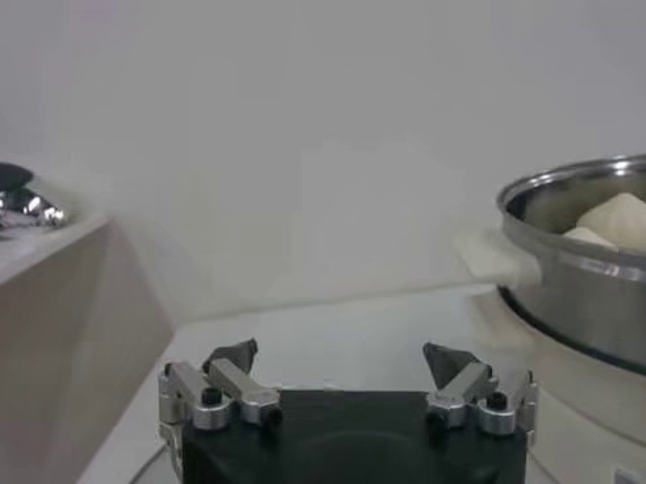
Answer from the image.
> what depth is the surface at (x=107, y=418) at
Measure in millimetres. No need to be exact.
The camera is 816 mm from the surface at (x=107, y=418).
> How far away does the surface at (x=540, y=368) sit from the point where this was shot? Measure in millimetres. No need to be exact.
Roughly 321 mm from the viewpoint.
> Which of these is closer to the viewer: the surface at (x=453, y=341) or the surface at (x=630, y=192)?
The surface at (x=630, y=192) is in front.
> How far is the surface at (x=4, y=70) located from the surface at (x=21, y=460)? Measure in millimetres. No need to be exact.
The distance is about 740 mm.
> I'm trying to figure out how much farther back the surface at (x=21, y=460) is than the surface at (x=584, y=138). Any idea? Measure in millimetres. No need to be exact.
262 mm farther.
